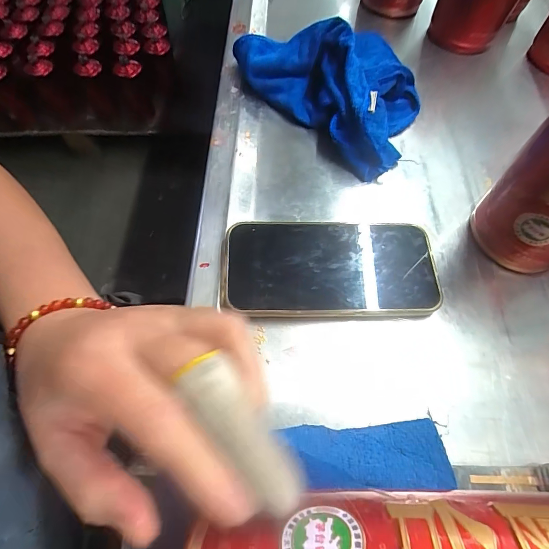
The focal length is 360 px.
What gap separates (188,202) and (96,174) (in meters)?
0.32

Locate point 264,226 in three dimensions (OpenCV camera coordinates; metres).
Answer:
(-0.008, -0.038, 0.291)

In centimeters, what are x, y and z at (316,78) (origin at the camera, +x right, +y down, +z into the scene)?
(3.9, -18.2, 33.6)

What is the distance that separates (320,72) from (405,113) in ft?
0.31

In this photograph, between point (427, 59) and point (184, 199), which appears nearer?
point (427, 59)

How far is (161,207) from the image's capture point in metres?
1.30

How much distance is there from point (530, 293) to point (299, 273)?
0.18 metres

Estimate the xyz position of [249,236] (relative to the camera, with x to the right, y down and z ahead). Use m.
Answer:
(-0.020, -0.030, 0.284)

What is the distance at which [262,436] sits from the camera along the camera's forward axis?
13.3cm

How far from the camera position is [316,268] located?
0.27 metres

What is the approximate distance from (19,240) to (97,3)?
3.868ft

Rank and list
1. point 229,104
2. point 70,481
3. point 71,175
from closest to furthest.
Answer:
point 70,481
point 229,104
point 71,175

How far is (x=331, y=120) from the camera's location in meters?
0.32

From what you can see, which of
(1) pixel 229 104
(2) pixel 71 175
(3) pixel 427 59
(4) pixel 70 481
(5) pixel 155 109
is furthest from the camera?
(2) pixel 71 175

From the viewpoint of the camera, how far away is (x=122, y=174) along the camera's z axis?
124.0 cm

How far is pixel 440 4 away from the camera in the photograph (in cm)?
40.8

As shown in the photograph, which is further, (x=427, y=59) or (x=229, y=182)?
(x=427, y=59)

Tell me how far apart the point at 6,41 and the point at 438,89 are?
1.20 meters

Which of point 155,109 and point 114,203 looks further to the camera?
point 114,203

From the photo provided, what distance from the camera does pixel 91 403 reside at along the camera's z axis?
0.444 feet

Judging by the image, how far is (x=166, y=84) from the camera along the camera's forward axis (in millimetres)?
1086

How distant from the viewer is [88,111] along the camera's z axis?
1139 millimetres

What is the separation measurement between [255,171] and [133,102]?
989 millimetres
